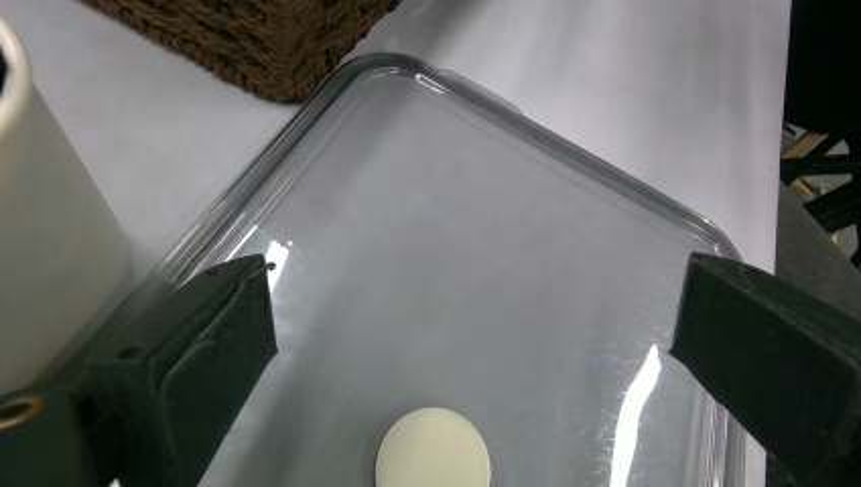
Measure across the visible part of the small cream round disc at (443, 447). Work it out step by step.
Physical span ≈ 3.2 cm
Opposite edges: (380, 447), (484, 447)
Span in pixels = 484 - 380 = 104 px
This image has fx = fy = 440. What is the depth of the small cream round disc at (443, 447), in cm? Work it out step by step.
Depth = focal length * physical span / span in pixels = 440 * 3.2 / 104 = 13.5 cm
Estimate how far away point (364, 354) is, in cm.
14.3
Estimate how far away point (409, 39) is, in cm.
21.3
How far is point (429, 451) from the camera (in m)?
0.13
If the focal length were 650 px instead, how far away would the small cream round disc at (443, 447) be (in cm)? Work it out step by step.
Depth = focal length * physical span / span in pixels = 650 * 3.2 / 104 = 20.0 cm
